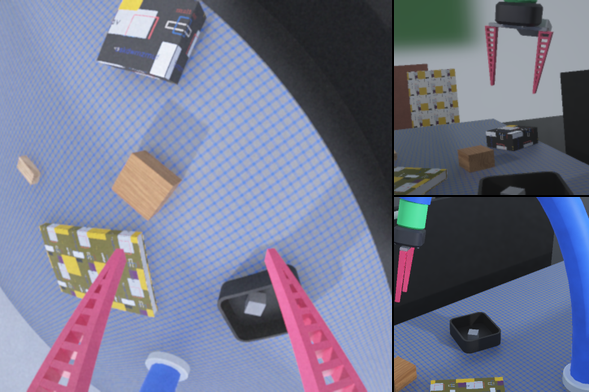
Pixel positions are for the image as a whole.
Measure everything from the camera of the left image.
Q1. If you measured straight from the block at [145, 184] to the tray at [249, 323] with a ruler, what would you get?
A1. 242 mm

Q2. how far away is point [314, 286] from the camera in this shot
A2. 250 mm

Q3. From where this photo was taken, how far away is point [375, 166]?
A3. 708 mm

Q4. Are the camera and the block at [145, 184] separated by more than 500 mm? True or false?
A4. False

Q5. Judging by depth only, is the book at [89, 256] nearer to the viewer than point [96, 125]? True or false?
A5. False

Q6. depth from camera for the box at [153, 37]
A6. 180 mm

